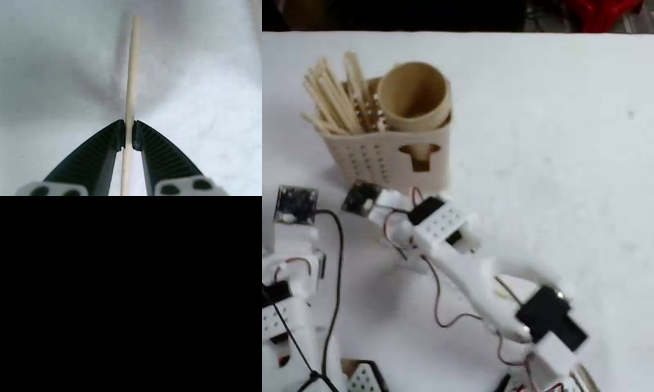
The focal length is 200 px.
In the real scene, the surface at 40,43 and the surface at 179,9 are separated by 103 mm, point to point.
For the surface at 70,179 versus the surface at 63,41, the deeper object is the surface at 63,41.
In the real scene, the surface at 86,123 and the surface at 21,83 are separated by 59 mm, point to point.
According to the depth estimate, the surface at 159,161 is 97 mm from the camera.
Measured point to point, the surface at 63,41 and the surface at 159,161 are 109 mm apart.
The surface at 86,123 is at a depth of 165 mm.
